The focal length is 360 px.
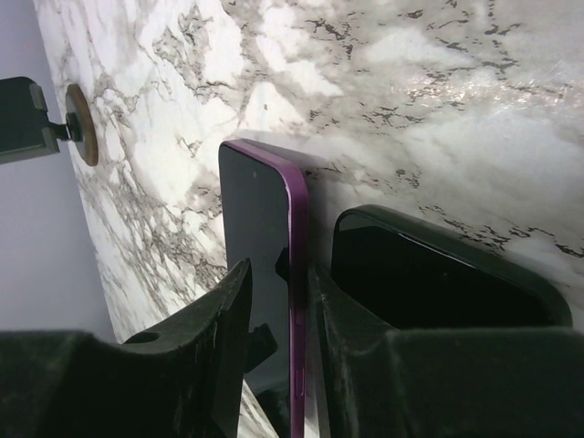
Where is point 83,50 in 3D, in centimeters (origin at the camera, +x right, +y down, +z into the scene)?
(-20.4, -16.5, 34.2)

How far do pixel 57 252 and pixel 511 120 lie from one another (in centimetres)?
72.4

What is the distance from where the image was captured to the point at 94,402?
37 millimetres

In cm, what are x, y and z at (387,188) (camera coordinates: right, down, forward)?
(2.9, -1.0, 11.3)

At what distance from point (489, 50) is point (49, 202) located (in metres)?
0.688

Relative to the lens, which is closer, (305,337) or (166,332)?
(166,332)

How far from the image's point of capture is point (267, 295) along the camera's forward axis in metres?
0.157

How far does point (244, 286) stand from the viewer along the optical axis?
0.119m

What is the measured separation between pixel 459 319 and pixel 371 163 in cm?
5.3

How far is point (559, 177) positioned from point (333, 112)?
6.9cm

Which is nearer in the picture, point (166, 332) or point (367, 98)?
point (166, 332)

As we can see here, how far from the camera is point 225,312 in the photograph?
0.295 feet

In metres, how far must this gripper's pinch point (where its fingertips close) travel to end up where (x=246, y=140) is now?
0.062

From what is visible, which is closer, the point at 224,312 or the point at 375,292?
the point at 224,312

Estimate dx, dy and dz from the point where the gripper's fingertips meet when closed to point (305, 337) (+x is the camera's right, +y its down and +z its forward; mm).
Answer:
(11, 29, 0)

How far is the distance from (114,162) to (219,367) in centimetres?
33.9

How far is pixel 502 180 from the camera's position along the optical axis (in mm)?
87

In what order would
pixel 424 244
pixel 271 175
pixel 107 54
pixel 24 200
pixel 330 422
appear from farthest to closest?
1. pixel 24 200
2. pixel 107 54
3. pixel 271 175
4. pixel 424 244
5. pixel 330 422

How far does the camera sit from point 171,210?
0.884 ft

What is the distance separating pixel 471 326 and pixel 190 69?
7.02 inches

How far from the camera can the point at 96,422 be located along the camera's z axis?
0.037 metres

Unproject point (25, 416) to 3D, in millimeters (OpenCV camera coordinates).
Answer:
(-22, 16, 30)

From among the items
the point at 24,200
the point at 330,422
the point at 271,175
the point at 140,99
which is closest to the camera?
the point at 330,422

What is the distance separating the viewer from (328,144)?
12.8 centimetres

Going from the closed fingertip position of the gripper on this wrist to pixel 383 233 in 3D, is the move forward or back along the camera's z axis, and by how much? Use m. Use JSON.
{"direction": "back", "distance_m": 0.040}

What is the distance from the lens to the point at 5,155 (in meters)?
0.358

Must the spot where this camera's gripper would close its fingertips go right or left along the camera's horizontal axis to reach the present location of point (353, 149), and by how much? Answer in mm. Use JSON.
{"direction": "right", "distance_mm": 26}
